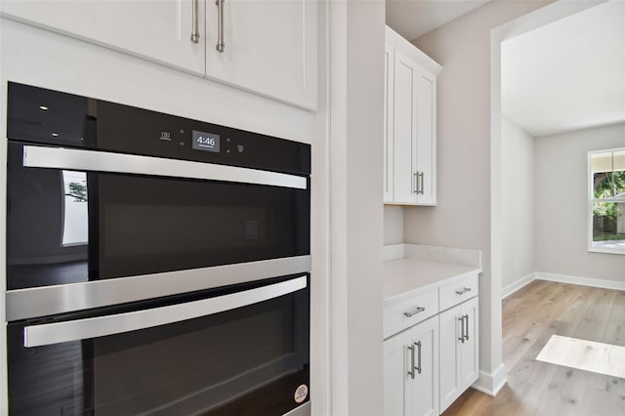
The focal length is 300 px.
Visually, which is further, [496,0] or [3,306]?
[496,0]

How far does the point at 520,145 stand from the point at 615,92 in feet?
5.31

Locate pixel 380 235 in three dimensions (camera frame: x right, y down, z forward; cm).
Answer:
(25, 10, 111)

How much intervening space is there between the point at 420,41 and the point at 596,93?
2.79 metres

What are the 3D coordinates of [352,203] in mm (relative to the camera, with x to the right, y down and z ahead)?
(130, -14, 988)

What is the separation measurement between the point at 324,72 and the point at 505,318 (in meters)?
4.00

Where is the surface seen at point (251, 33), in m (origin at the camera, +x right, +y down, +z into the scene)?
(-0.16, -0.47, 0.81)

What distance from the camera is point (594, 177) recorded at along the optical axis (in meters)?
5.24

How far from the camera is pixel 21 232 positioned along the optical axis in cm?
52

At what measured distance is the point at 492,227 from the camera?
2.16m

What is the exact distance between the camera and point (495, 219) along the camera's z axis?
2201 mm

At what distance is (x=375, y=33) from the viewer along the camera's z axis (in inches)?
42.9

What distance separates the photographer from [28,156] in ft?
1.73

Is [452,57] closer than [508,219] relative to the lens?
Yes

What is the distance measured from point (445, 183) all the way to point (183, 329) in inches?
88.0

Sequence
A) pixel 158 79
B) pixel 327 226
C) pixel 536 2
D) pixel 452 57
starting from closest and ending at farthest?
pixel 158 79 → pixel 327 226 → pixel 536 2 → pixel 452 57

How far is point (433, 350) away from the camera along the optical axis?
5.61 ft

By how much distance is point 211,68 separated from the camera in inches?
29.2

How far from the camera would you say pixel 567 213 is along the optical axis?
17.8 feet

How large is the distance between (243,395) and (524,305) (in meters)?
4.72

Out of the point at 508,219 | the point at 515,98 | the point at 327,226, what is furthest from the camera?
the point at 508,219

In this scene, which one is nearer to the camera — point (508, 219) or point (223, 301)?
point (223, 301)
